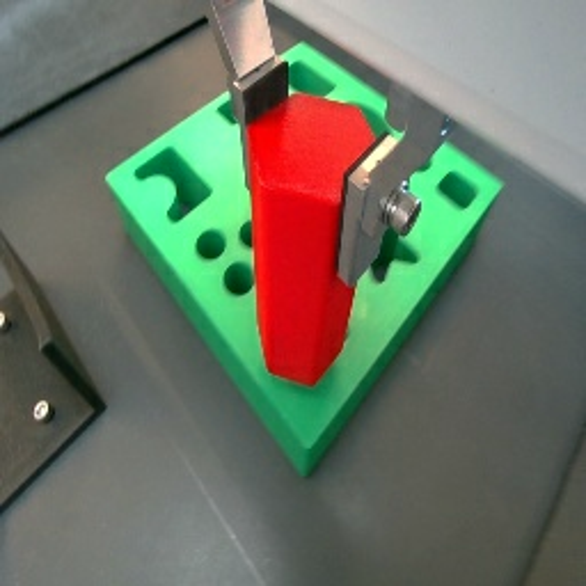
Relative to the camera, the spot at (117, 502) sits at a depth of 22.5 cm.
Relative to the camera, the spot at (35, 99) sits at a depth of 39.6 cm.
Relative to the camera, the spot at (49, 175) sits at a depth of 35.7 cm.
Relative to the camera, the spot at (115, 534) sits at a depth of 21.7 cm.
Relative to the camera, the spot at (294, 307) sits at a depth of 14.9 cm.
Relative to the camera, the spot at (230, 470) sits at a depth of 23.4 cm.
